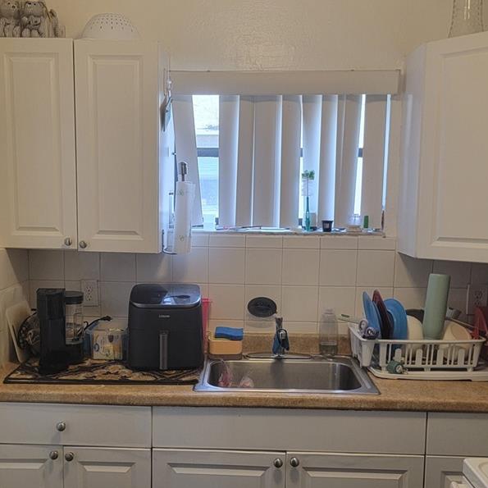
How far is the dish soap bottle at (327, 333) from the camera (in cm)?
279.7
